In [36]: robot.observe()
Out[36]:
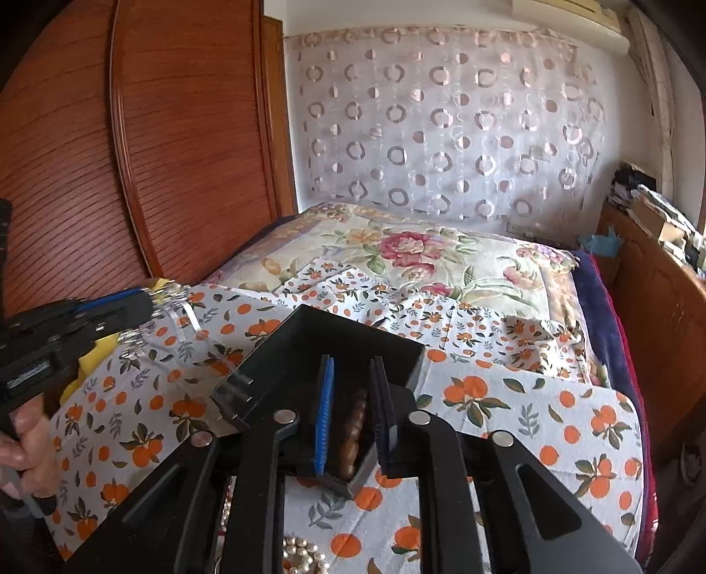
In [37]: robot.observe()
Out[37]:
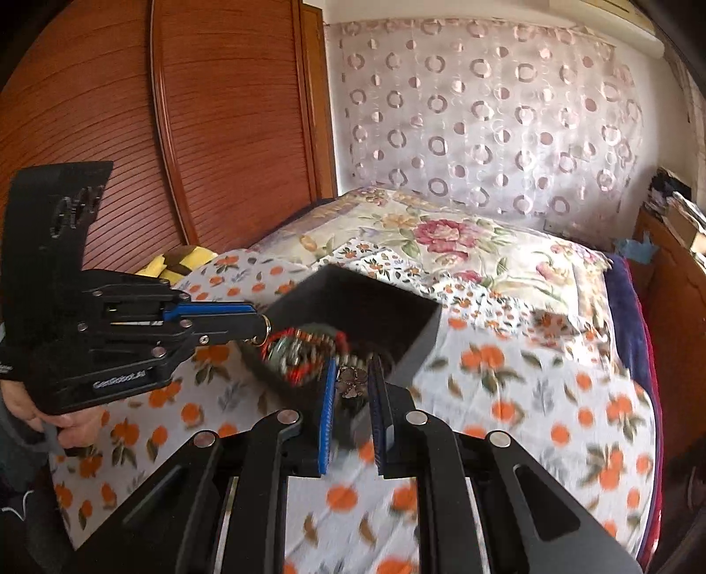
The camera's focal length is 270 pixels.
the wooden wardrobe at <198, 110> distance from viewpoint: 65 cm.
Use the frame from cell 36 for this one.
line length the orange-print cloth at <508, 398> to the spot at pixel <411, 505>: 14 cm.
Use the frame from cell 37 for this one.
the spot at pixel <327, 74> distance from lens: 168 cm.
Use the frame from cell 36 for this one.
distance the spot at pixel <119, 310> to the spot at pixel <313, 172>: 225 cm.
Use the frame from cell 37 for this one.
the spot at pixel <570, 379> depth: 19 cm.
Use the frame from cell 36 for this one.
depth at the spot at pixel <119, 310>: 11 cm.
